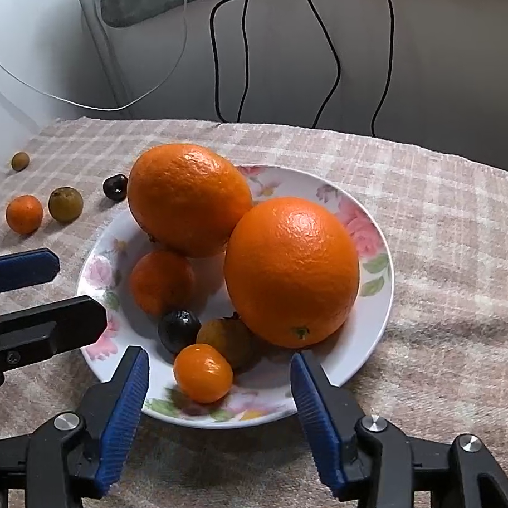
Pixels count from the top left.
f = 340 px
### If the two were slid sideways, each keeping its distance from the camera, until they overlapped in the picture, which of the orange @ x=290, y=263 or the wrinkled olive-brown fruit @ x=64, y=205 would be on top?
A: the wrinkled olive-brown fruit B: the orange
B

### Suppose someone pokes the wrinkled olive-brown fruit @ x=64, y=205 so it slides right in the picture; does it go toward the centre or away from the centre of the frame?
A: toward the centre B: away from the centre
A

### Suppose a leash fixed at the camera lets a toy go as far as the wrinkled olive-brown fruit @ x=64, y=205 at most. Could the toy get to the orange @ x=290, y=263?
A: yes B: no
A

### If the orange @ x=290, y=263 were shoved sideways into the dark round fruit @ x=179, y=328, which side of the orange @ x=290, y=263 would take the hit, right or left, as the camera sees it?
A: right B: left
B

